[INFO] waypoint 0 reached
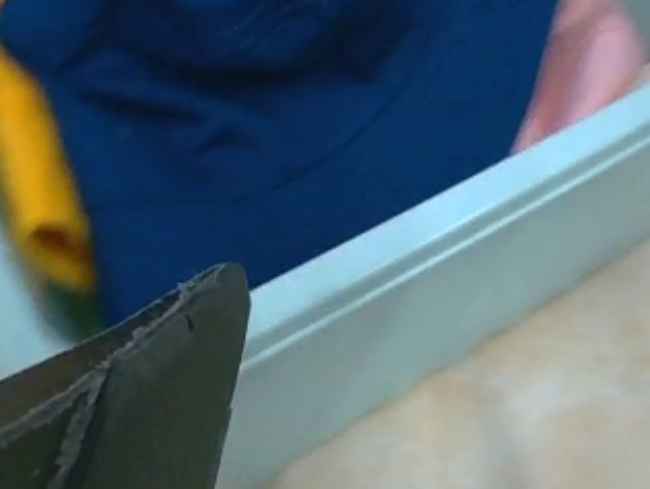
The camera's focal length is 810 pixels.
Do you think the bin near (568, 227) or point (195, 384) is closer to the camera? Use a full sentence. In this photo, of the bin near (568, 227) and point (195, 384), the one closer to the camera is point (195, 384).
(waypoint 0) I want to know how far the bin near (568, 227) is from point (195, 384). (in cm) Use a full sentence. Measured in 3D, the distance from the bin near (568, 227) to point (195, 384) is 19 centimetres.
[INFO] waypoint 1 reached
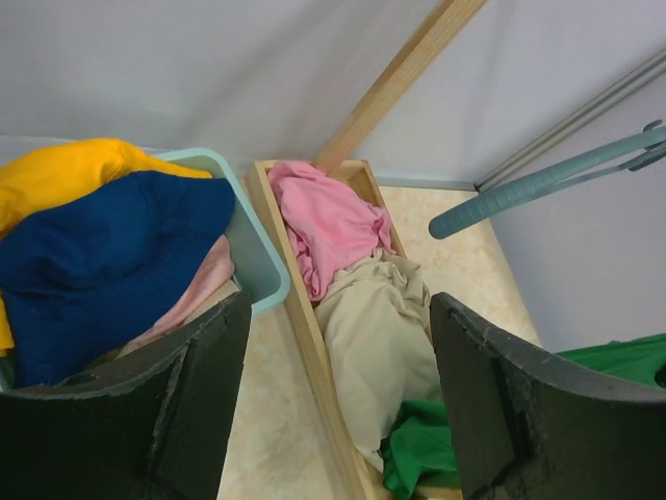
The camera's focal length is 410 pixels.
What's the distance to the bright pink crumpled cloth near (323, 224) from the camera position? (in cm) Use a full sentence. The bright pink crumpled cloth near (323, 224) has a depth from the camera of 65 centimetres.
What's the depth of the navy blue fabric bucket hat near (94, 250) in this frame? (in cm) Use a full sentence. The navy blue fabric bucket hat near (94, 250) has a depth from the camera of 36 centimetres.
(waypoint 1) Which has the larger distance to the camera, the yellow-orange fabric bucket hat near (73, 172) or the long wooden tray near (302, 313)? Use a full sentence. Of the yellow-orange fabric bucket hat near (73, 172) and the long wooden tray near (302, 313), the one sitting further away is the long wooden tray.
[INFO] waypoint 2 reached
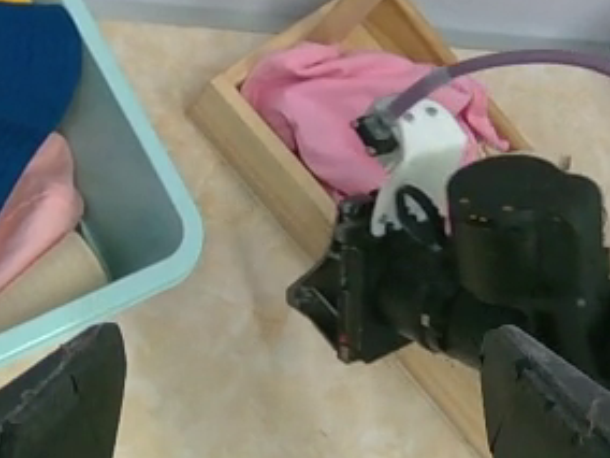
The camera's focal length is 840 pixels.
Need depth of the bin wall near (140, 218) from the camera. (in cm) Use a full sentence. Along the camera's viewing axis, the bin wall near (140, 218) is 47 centimetres out.
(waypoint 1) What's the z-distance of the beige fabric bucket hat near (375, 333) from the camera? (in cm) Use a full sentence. The beige fabric bucket hat near (375, 333) lies at roughly 59 centimetres from the camera.
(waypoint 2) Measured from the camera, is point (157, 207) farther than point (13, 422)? yes
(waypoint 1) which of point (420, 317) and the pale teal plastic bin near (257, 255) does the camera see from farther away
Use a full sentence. Of point (420, 317) and the pale teal plastic bin near (257, 255), the more distant from the viewpoint is point (420, 317).
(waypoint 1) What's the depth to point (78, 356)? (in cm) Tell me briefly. Point (78, 356) appears at a camera distance of 40 centimetres.
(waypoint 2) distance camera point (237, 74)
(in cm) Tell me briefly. Looking through the camera, point (237, 74) is about 62 centimetres away.
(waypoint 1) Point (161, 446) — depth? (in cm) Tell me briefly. The depth of point (161, 446) is 8 centimetres.
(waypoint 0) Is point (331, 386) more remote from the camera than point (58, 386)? yes
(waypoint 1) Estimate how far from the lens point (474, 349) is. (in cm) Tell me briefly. Measured from the camera, point (474, 349) is 10 centimetres away.
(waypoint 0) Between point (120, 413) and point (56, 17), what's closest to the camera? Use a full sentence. Of point (120, 413) and point (56, 17), the camera is closer to point (120, 413).
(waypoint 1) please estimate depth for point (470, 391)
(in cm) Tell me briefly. The camera sees point (470, 391) at a depth of 10 centimetres.
